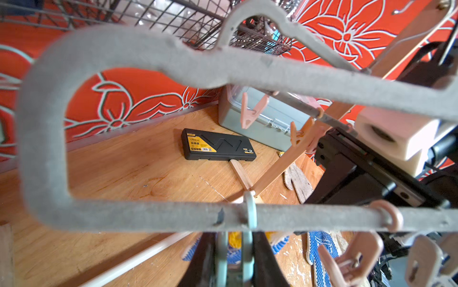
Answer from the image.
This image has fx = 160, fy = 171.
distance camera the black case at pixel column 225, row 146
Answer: About 50.0 centimeters.
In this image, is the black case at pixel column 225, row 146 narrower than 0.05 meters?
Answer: Nope
